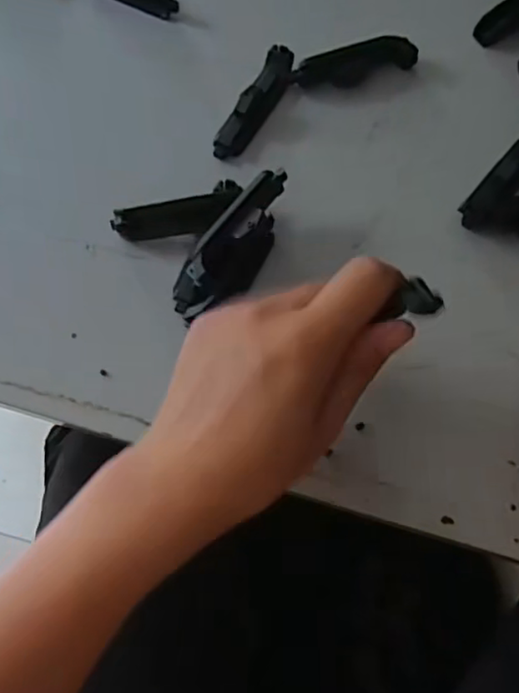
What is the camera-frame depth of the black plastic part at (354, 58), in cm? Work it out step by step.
Opposite edges: (292, 82), (416, 46)
True span across the view ≈ 7.5 cm
Span in the image = √((416 - 292)² + (82 - 46)²) = 129 px
Focal length ≈ 620 px
Distance = focal length × true span / span in the image = 620 × 7.5 / 129 = 36.0 cm
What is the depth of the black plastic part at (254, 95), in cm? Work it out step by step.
Opposite edges: (291, 51), (220, 160)
True span across the view ≈ 7.5 cm
Span in the image = √((291 - 220)² + (160 - 51)²) = 130 px
Distance = focal length × true span / span in the image = 620 × 7.5 / 130 = 35.8 cm
